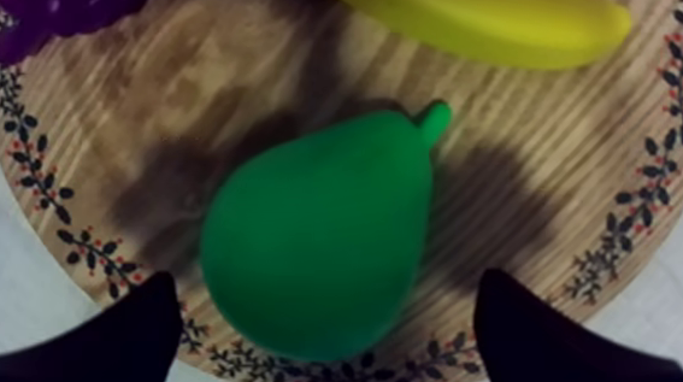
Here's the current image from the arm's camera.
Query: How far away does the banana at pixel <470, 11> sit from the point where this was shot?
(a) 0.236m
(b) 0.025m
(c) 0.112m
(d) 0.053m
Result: (c)
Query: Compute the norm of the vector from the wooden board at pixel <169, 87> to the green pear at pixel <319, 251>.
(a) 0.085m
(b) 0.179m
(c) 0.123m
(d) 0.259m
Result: (a)
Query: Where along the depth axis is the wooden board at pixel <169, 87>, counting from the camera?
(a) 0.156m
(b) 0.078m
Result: (a)
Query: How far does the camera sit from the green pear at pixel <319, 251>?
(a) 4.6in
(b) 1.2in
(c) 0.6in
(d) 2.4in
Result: (a)
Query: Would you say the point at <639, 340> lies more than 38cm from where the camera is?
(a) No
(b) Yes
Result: (a)
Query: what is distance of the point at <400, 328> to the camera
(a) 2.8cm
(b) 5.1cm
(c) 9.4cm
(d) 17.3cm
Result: (d)
